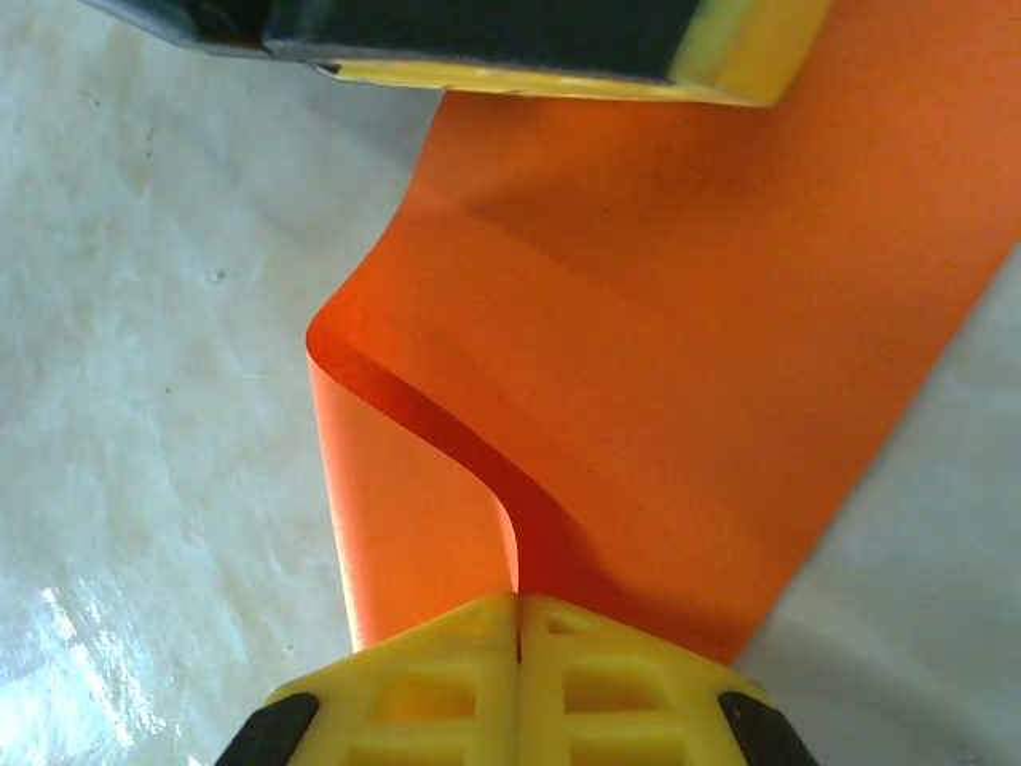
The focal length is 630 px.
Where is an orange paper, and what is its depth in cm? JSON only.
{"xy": [661, 319], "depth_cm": 10.1}
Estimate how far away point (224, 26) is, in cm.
5.5
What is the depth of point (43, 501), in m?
0.20
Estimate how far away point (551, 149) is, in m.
0.11
